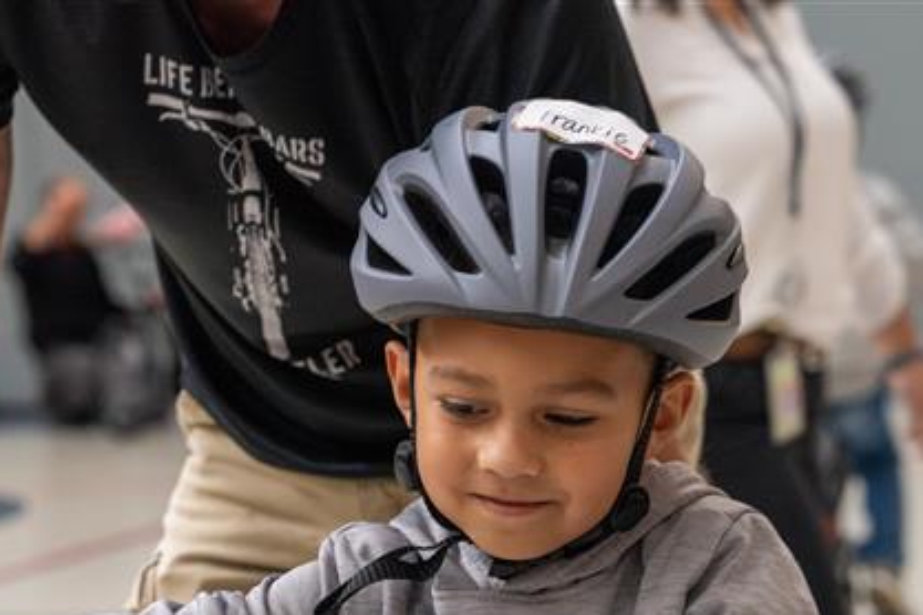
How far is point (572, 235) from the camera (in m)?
2.002
